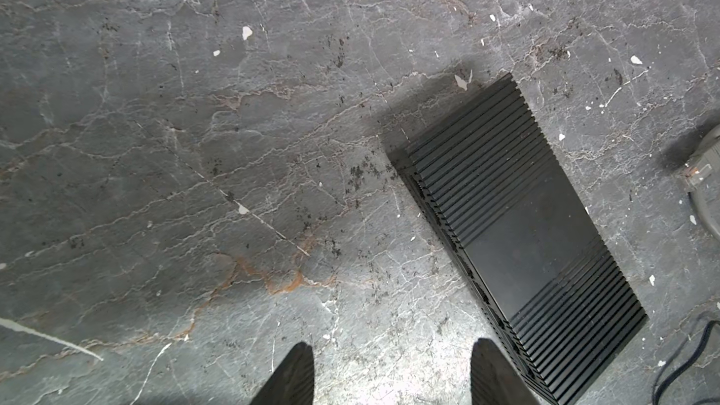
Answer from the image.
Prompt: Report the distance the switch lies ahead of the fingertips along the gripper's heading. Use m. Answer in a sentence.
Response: In the pointing direction, the distance still to close between the jaws and the switch is 0.064 meters.

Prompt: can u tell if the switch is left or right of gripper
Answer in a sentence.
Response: To center on the switch, the arm must translate right.

